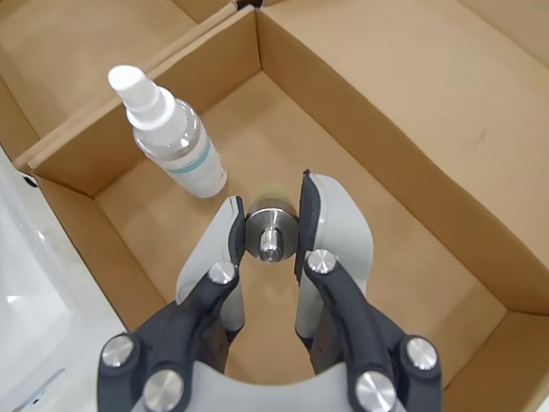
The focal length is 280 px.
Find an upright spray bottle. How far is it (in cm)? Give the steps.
Location: (174, 139)
Edges: (140, 150), (192, 108)
Size in pixels = √((192 - 140)² + (150 - 108)²) = 67 px
Real size ≈ 3.7 cm
Distance = focal length · real size / size in pixels = 280 · 3.7 / 67 = 15.5 cm
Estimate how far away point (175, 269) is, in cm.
23.3
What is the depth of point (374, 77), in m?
0.21
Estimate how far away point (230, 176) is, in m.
0.25
